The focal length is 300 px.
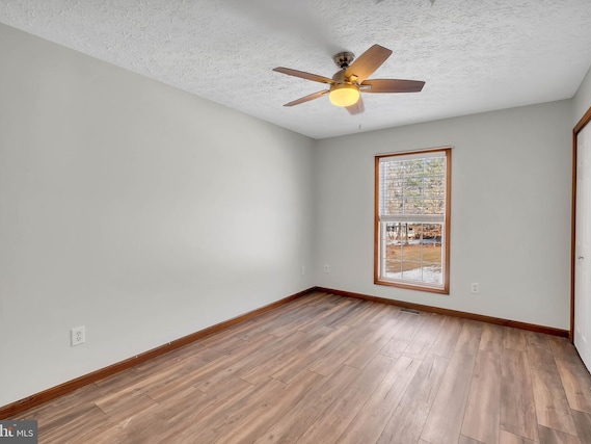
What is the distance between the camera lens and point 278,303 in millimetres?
4194

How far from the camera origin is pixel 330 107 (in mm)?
3344

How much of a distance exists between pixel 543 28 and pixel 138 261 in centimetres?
337

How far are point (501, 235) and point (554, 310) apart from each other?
2.97 ft

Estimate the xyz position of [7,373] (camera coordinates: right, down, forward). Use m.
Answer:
(-1.83, 0.96, 1.94)

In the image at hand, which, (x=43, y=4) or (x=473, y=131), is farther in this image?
(x=473, y=131)

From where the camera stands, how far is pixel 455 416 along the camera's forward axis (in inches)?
76.1

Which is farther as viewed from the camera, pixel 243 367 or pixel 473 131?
pixel 473 131

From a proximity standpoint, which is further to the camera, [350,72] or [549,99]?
[549,99]

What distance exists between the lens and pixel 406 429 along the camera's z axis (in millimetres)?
1817

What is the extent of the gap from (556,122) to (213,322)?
417 cm

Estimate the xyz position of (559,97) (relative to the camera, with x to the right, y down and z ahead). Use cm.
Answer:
(264, -125, 301)

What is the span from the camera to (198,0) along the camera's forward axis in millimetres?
1672

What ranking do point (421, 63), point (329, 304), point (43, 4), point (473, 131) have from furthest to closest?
point (329, 304)
point (473, 131)
point (421, 63)
point (43, 4)

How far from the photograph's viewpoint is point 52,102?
2109mm

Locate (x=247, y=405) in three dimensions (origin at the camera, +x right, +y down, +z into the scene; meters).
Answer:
(-0.33, 1.25, 2.07)

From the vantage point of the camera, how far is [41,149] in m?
2.06

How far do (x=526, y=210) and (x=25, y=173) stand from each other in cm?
449

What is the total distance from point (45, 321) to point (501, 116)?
4.64 meters

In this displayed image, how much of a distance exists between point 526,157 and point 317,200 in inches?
107

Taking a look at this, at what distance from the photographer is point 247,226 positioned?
3677 mm

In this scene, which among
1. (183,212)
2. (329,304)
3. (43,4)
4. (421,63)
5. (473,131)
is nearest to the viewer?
(43,4)

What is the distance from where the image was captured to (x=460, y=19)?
181cm
